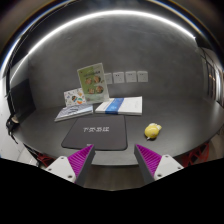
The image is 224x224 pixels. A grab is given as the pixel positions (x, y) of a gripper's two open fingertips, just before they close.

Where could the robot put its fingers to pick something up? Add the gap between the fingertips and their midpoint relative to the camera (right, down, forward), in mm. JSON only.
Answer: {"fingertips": [[143, 129], [160, 136]], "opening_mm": 87, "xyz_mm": [167, 91, 336]}

